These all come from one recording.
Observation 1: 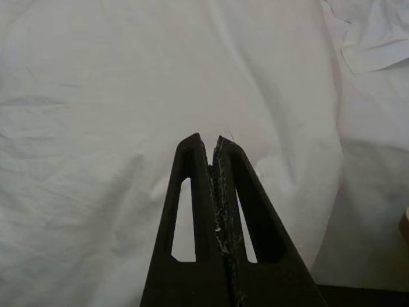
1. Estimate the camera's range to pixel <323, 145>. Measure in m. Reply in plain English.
That's 0.312 metres.
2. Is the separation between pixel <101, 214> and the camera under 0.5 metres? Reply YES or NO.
YES
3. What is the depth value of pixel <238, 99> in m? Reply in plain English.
0.335 metres.
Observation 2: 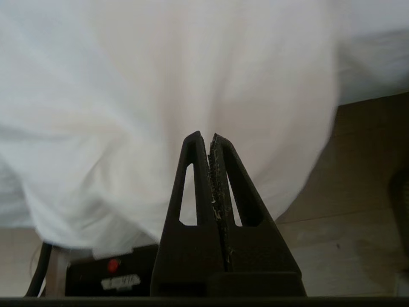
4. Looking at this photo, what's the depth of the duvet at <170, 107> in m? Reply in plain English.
0.206 metres.
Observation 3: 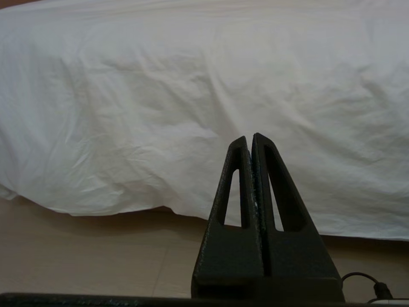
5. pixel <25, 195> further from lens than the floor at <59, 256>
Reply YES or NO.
NO
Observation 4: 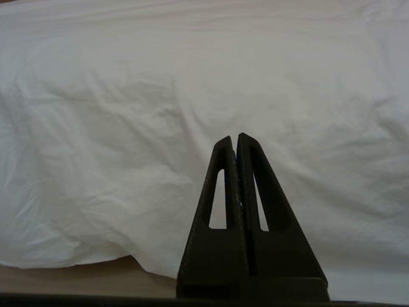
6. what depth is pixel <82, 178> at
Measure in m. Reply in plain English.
It's about 0.477 metres away.
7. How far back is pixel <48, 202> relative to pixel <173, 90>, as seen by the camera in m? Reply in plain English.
My estimate is 0.082 metres.
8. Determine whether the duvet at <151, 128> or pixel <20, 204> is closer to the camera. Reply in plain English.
The duvet at <151, 128> is nearer.
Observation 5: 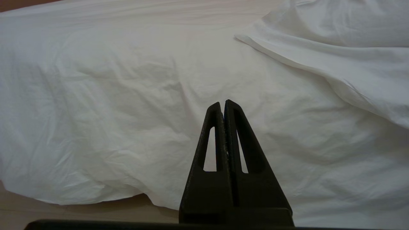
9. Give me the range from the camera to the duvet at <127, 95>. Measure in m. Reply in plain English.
Roughly 0.446 metres from the viewpoint.
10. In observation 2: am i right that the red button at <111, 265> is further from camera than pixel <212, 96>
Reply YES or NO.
YES
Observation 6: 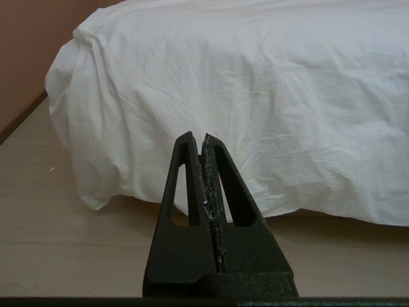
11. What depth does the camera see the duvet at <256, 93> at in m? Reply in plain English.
0.584 metres from the camera.
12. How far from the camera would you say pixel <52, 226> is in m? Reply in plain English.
0.873 metres from the camera.
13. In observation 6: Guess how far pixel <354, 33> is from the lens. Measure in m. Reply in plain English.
I'd say 0.591 metres.
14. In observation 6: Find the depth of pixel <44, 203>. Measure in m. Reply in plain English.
Somewhere near 0.953 metres.
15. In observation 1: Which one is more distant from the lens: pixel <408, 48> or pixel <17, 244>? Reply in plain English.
Probably pixel <408, 48>.
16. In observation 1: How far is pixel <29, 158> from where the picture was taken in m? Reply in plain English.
0.307 metres.
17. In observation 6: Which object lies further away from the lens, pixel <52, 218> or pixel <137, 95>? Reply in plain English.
Probably pixel <52, 218>.
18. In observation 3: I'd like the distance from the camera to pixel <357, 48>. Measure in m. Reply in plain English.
Around 0.514 metres.
